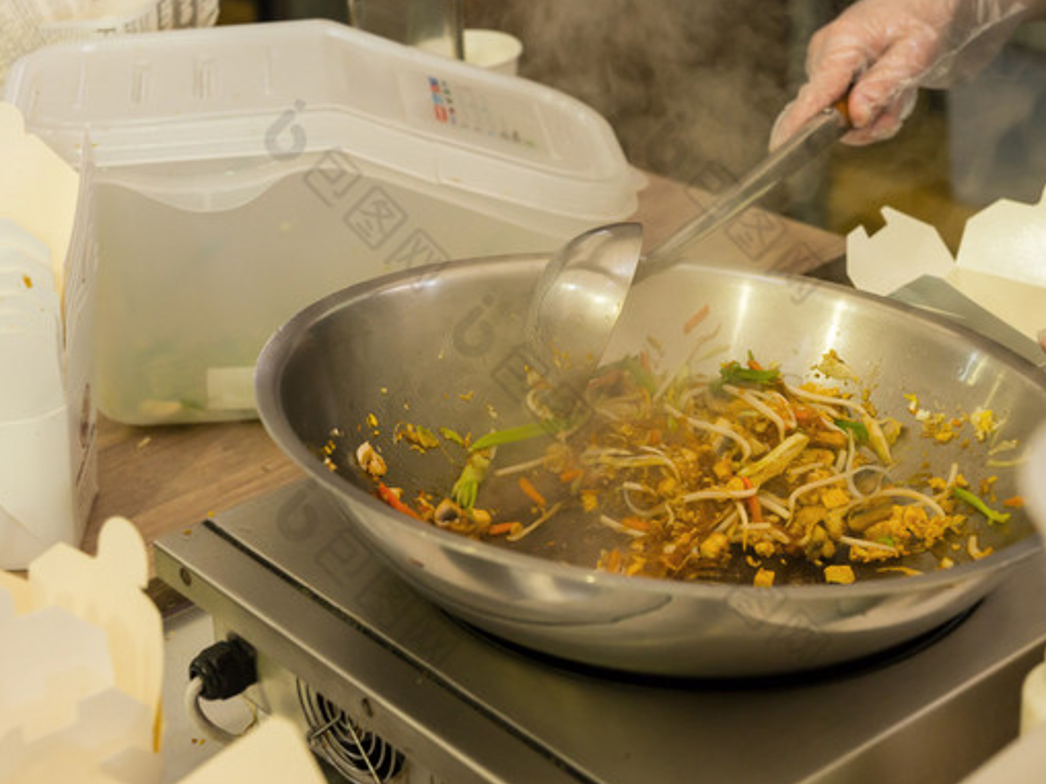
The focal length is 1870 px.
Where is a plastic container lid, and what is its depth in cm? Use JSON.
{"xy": [324, 114], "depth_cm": 105.1}
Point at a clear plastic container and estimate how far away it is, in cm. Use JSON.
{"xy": [295, 188], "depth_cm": 105.1}
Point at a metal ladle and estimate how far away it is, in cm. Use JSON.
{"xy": [618, 264], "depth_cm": 98.0}
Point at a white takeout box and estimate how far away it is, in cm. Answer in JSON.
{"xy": [1003, 254], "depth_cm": 119.1}
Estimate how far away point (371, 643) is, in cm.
83.1
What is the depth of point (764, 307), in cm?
97.7
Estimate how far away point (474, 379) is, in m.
0.969
